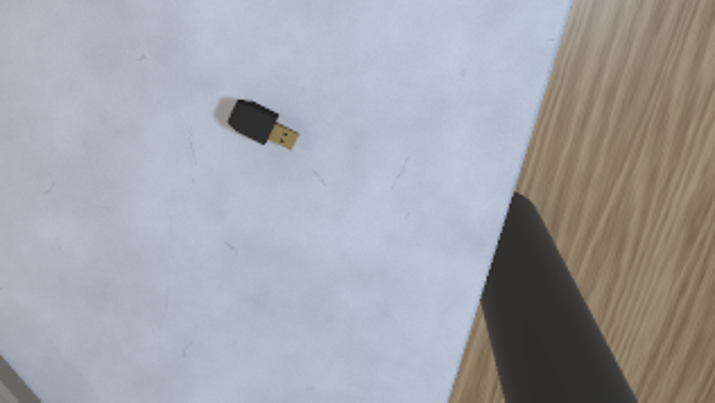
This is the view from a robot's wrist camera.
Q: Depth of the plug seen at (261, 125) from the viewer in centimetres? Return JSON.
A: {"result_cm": 39.3}
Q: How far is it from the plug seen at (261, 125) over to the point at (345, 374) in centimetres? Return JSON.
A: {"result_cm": 13.7}
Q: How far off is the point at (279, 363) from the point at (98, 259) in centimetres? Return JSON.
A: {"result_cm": 10.6}
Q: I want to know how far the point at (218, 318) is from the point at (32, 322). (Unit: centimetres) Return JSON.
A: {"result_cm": 10.0}
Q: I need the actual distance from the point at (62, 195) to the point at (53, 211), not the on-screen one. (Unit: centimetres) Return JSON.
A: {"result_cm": 1.0}
